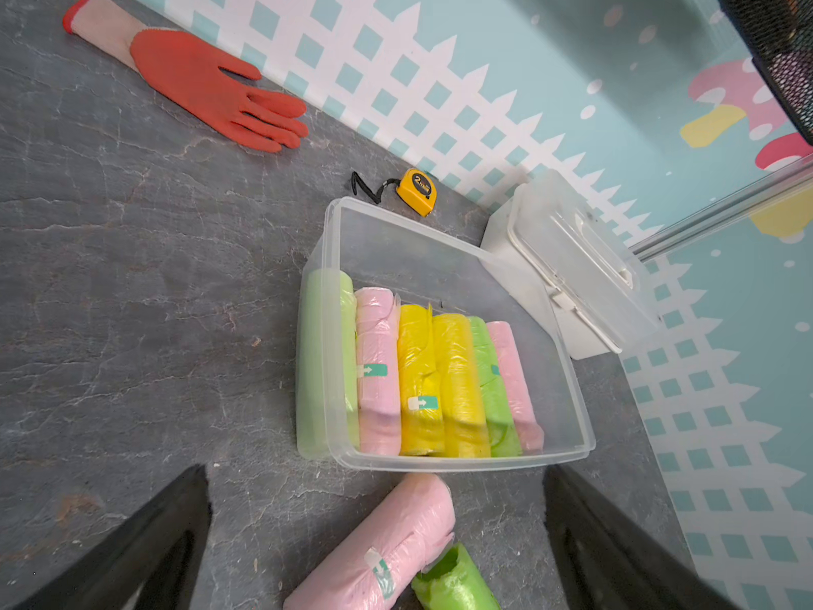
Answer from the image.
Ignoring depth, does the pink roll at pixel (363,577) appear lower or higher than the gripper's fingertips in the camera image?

Lower.

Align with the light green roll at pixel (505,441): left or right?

Right.

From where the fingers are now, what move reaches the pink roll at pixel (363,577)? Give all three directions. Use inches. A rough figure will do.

0 inches to the left / 6 inches down / 2 inches forward.

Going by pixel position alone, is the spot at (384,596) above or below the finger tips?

Below.

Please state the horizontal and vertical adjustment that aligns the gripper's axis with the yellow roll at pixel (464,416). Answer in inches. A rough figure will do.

3 inches to the right / 6 inches down.

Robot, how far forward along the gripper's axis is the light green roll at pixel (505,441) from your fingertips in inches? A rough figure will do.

7 inches.

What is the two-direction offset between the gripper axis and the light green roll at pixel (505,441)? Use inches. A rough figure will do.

5 inches to the right / 7 inches down.

